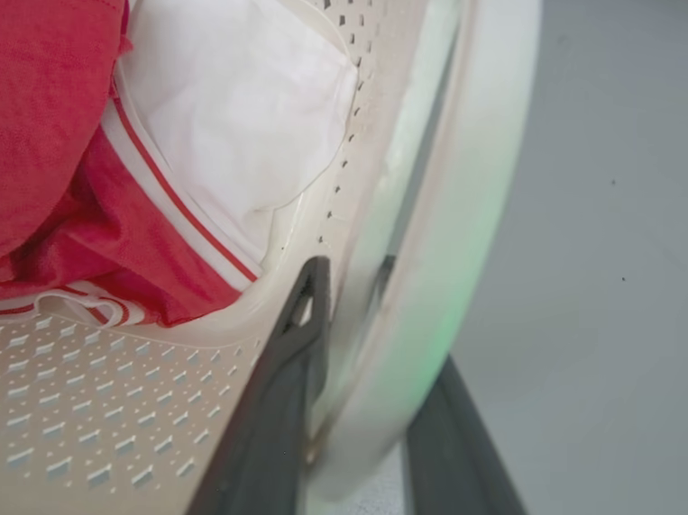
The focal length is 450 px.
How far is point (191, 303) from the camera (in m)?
0.223
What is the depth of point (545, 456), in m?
0.233
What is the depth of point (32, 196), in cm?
18.8
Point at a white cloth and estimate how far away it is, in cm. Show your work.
Location: (233, 78)
Endpoints: (125, 110), (321, 35)
Size in pixels = sqrt((321 - 125)**2 + (110 - 35)**2) = 210 px
Real size ~ 10.2 cm
Distance from the camera = focal length * real size / size in pixels = 450 * 10.2 / 210 = 21.9 cm
